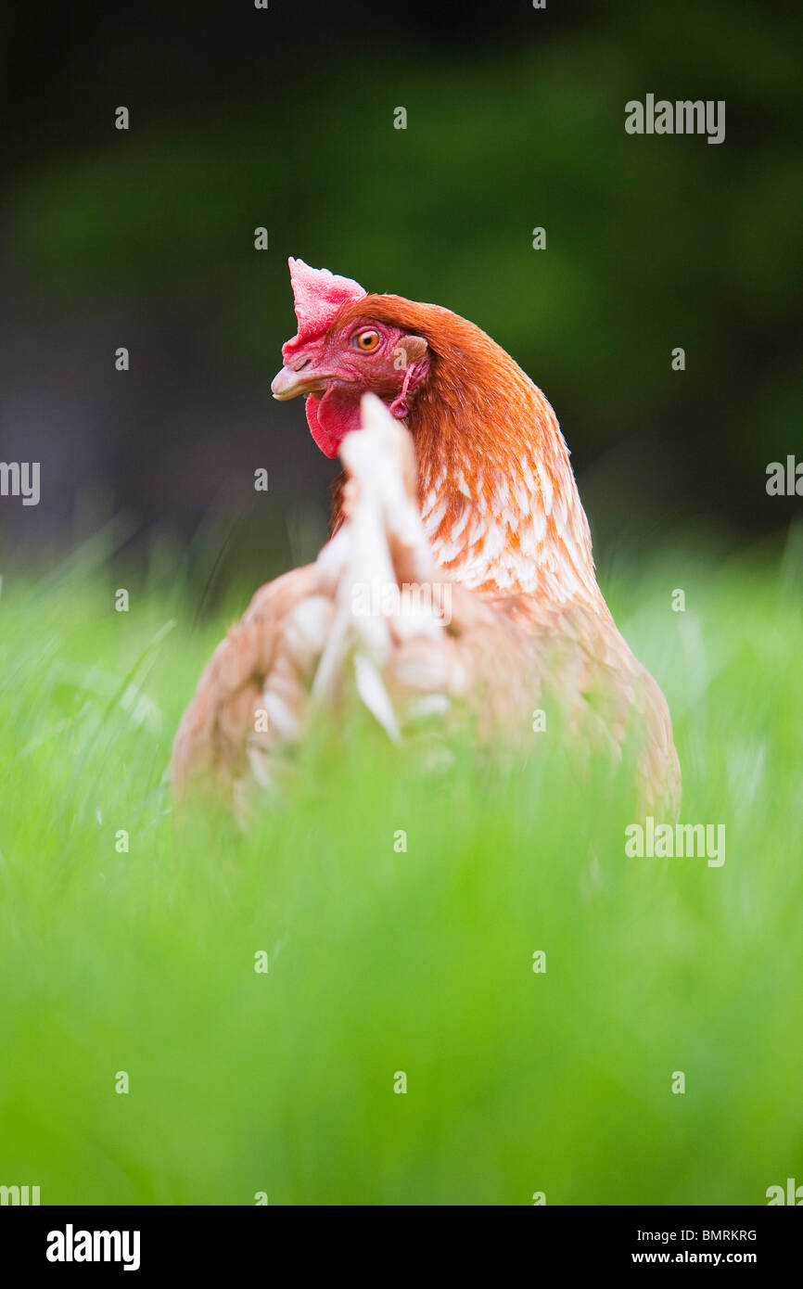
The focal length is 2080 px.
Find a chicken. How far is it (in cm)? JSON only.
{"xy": [426, 561], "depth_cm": 81.3}
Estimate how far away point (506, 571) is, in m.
0.971
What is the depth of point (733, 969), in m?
0.728
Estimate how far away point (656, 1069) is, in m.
0.691
